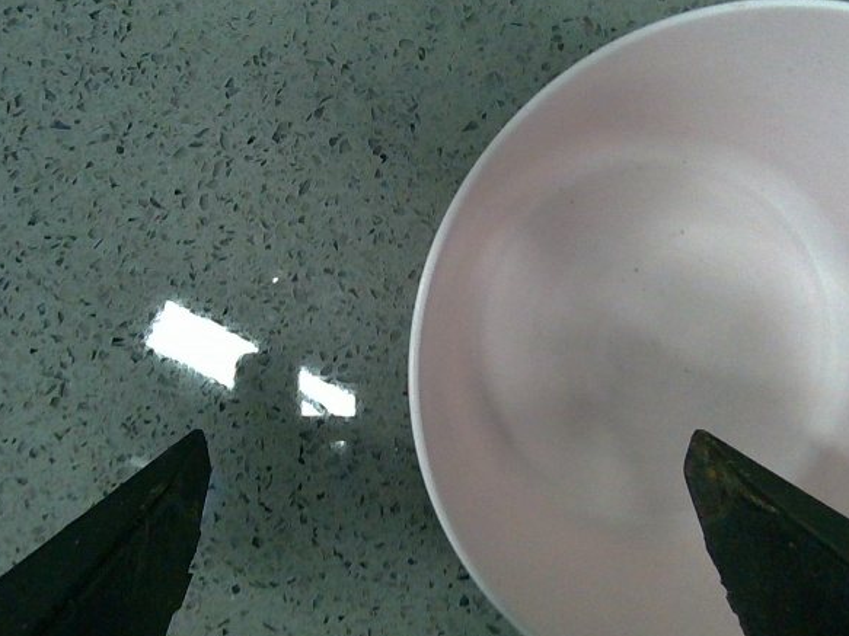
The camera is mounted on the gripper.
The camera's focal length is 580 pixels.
(1) Compute the distance along the gripper's forward axis from the finger tips to the plate at (x=637, y=283). Tell me briefly.
Solution: Approx. 4.6 cm.
(2) Relative to the gripper's current aim, how far over and up or down is the plate at (x=637, y=283)? Tell me briefly.
Solution: Slide 5.0 cm right and 0.9 cm up.
